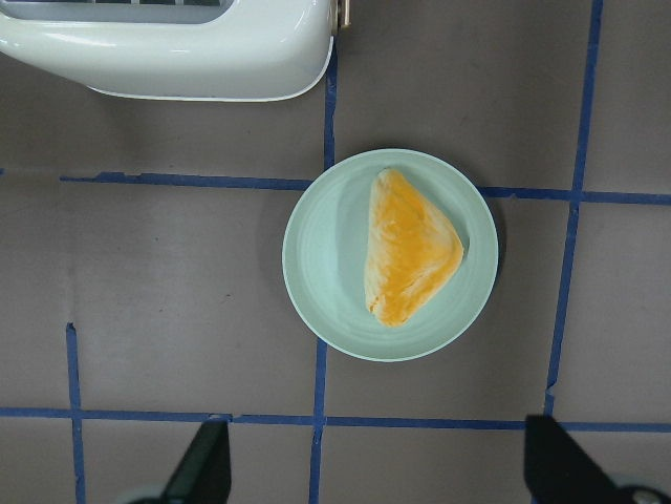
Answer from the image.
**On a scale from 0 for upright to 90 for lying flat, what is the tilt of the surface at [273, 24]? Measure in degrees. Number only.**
78

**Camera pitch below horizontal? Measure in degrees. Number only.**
80

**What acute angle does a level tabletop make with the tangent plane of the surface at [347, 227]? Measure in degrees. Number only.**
1

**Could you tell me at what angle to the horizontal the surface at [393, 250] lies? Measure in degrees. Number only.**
14

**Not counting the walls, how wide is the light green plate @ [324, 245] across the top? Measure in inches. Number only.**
7.4

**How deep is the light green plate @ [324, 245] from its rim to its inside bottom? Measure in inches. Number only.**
0.7

